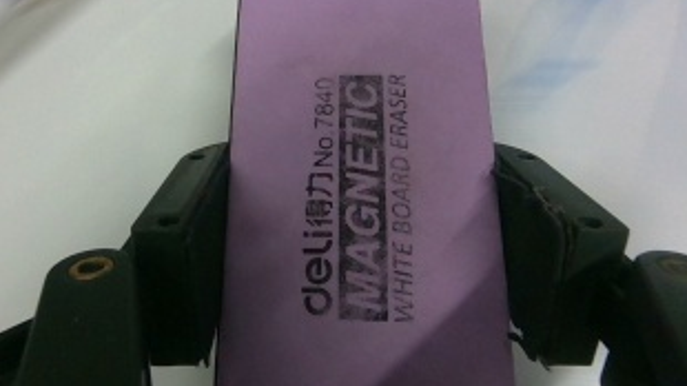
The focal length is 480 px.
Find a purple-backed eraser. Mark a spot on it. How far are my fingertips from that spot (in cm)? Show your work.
Where the fingertips would meet: pixel (351, 196), depth ~ 11.4 cm
Purple-backed eraser: pixel (364, 344), depth ~ 7.6 cm
Forward = object depth - fingertip depth = 7.6 - 11.4 = -3.8 cm
Right of the fingertips ~ -0.1 cm
Down from the fingertips ~ 2.1 cm
Straight-line distance = sqrt(forward**2 + right**2 + down**2) = sqrt((-3.8)**2 + (-0.1)**2 + 2.1**2) = 4.3 cm
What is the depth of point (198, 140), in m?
0.132
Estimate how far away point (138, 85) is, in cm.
14.0
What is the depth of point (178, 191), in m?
0.077
